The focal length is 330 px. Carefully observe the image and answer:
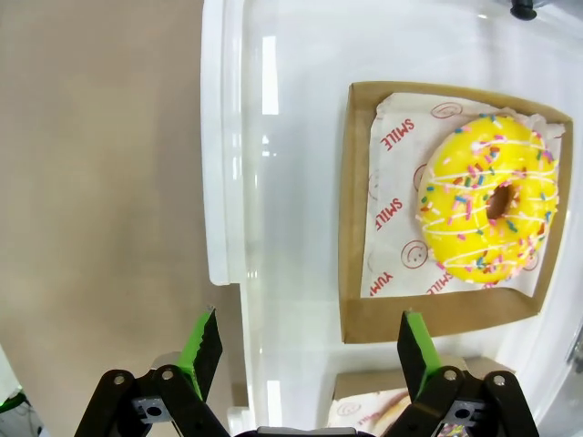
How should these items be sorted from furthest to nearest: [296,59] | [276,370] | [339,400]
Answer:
[276,370] → [339,400] → [296,59]

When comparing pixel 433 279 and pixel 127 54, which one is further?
pixel 433 279

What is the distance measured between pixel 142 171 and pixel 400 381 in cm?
20.6

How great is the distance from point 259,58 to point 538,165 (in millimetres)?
155

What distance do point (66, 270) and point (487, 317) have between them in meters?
0.280

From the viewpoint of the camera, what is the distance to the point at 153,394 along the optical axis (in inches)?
3.50

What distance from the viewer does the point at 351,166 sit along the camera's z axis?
16.4 centimetres

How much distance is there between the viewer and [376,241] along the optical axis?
0.182m

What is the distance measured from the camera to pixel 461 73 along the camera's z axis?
0.154m

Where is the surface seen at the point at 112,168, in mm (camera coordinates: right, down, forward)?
(-105, -34, 173)

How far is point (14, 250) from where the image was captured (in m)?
0.187

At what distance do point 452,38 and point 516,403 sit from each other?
0.175 m

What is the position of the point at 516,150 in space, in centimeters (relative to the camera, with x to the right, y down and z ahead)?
(11.4, -3.8, 13.6)

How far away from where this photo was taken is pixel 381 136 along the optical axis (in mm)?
164

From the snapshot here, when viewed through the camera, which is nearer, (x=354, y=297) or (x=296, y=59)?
(x=296, y=59)

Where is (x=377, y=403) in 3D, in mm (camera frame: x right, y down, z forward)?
(61, 125, 205)

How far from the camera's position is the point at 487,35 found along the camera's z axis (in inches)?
5.78

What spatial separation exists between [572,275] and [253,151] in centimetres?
26.7

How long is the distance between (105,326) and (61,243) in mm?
67

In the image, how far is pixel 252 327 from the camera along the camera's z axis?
0.191 meters

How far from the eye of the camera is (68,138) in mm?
166

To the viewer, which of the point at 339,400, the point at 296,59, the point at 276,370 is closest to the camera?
the point at 296,59
